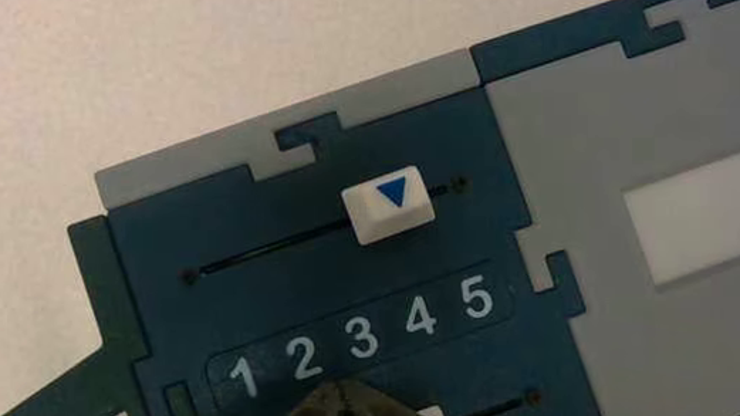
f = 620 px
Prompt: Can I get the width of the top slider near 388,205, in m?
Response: 0.018 m

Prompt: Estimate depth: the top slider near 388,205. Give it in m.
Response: 0.136 m

